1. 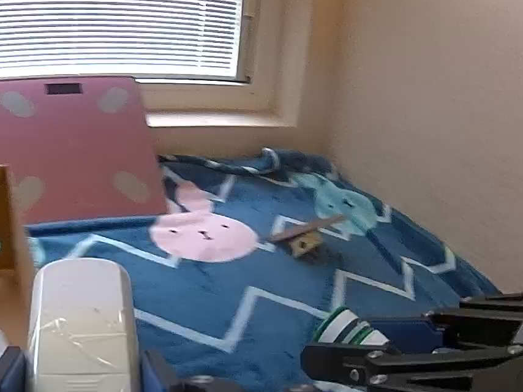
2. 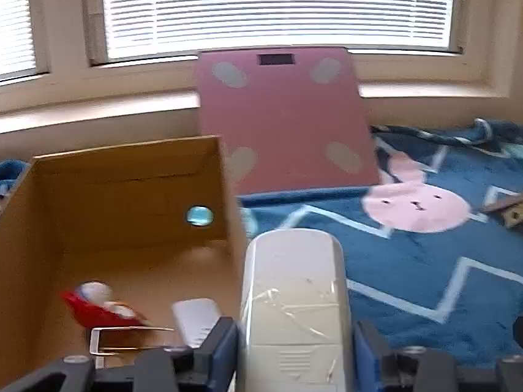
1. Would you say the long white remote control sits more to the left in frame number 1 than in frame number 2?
yes
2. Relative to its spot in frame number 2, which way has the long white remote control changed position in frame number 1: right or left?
left
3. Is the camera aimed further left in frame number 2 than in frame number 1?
yes
